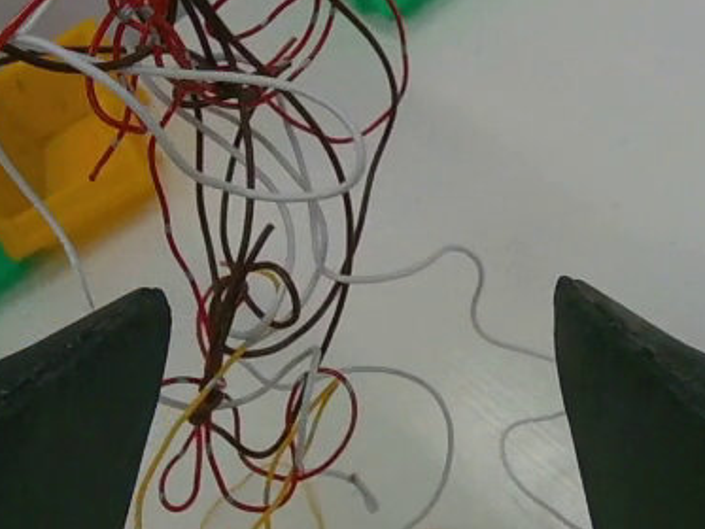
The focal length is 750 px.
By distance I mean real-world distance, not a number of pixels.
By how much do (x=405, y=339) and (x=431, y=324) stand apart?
1.6cm

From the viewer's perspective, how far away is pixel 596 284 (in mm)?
366

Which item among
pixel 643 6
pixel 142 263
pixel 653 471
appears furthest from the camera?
pixel 142 263

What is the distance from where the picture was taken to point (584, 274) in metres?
0.372

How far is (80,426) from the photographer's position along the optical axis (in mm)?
109

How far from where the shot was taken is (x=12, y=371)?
0.101 metres

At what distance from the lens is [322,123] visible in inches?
20.95

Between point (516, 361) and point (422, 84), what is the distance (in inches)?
8.93

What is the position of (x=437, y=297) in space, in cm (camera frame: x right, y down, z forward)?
(4.6, 1.7, 40.5)

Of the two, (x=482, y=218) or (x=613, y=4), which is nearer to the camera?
(x=482, y=218)

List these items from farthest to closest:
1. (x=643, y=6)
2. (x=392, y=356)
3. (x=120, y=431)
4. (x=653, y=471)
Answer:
(x=643, y=6)
(x=392, y=356)
(x=120, y=431)
(x=653, y=471)

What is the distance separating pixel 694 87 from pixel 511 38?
0.442 ft

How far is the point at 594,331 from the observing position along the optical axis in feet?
0.391

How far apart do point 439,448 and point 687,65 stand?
0.259 m

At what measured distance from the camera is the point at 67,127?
678 millimetres

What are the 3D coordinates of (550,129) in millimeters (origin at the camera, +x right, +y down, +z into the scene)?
(118, -80, 433)

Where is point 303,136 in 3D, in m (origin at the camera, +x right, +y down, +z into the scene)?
(-0.035, -0.092, 0.531)

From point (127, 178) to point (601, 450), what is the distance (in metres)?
0.479

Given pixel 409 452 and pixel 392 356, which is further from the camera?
pixel 392 356

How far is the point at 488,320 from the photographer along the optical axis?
1.257 feet

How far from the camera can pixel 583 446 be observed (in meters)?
0.129

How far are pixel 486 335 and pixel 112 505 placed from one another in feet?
0.910

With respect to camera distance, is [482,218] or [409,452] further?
[482,218]
